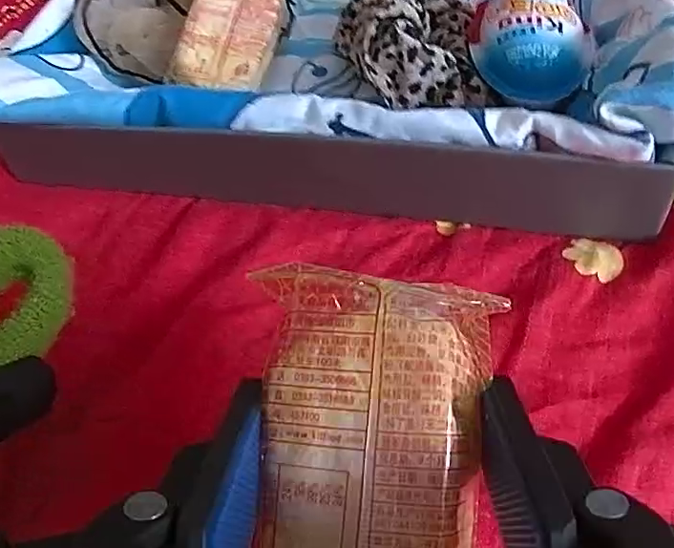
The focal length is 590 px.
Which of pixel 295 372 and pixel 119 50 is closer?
pixel 295 372

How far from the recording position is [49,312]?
16.2 centimetres

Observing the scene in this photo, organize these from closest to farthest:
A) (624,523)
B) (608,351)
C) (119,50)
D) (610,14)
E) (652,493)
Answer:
(624,523), (652,493), (608,351), (610,14), (119,50)

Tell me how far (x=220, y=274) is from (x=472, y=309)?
0.392 feet

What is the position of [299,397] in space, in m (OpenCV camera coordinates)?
(-0.007, 0.022, 0.105)

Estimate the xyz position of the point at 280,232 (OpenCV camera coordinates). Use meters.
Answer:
(-0.021, -0.015, 0.216)

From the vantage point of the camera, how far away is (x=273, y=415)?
105mm

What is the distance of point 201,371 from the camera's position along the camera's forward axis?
0.186m

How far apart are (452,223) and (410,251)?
0.82 inches

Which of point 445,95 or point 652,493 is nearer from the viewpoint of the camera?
point 652,493

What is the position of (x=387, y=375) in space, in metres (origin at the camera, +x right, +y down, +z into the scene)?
(0.009, 0.018, 0.103)

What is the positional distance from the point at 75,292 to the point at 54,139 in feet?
0.227

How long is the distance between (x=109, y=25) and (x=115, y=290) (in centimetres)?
14.2

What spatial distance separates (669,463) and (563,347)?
0.049 metres

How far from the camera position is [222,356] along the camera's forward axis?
188 millimetres

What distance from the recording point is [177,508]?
0.078 metres

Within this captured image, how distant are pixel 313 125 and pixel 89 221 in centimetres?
11.6

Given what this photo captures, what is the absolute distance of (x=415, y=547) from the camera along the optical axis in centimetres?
9.1

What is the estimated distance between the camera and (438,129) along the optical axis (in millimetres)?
181

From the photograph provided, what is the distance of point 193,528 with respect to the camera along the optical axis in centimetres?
7.3

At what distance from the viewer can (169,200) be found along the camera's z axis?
0.794ft

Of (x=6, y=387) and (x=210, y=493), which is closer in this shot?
(x=210, y=493)

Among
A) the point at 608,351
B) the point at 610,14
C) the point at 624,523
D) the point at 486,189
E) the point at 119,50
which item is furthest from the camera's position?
the point at 119,50
